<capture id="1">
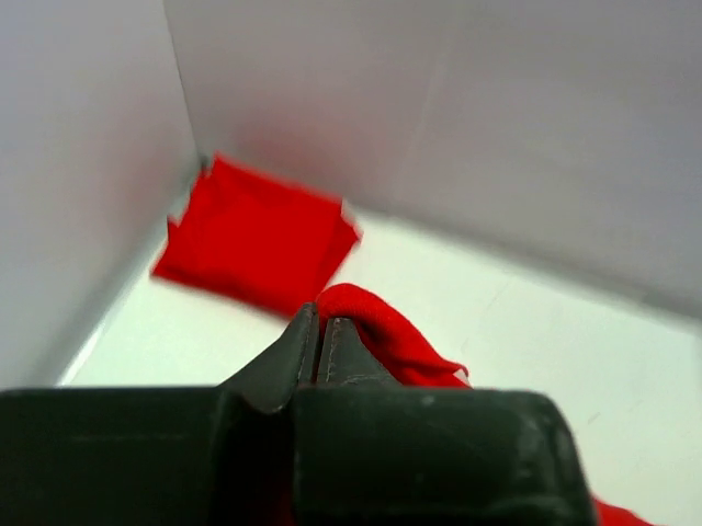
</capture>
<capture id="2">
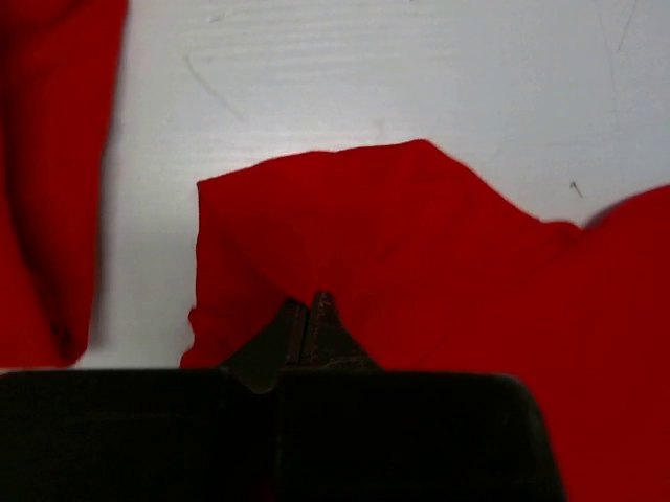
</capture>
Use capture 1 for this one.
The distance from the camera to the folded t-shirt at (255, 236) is 62.0 centimetres.
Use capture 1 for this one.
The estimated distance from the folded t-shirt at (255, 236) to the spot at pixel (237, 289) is 8.1 centimetres.
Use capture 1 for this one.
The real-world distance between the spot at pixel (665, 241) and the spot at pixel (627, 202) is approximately 10.4 centimetres.
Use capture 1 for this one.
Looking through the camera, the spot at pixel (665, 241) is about 64.2 centimetres away.
